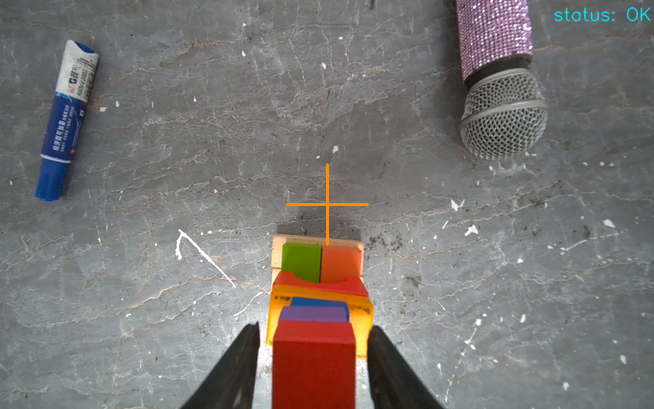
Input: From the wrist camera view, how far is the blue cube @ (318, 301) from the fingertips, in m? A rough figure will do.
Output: 0.03 m
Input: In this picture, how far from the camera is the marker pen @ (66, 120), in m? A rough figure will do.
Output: 0.20 m
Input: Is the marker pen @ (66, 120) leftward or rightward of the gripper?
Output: Left
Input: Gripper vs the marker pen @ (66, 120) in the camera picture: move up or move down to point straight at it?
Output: Up
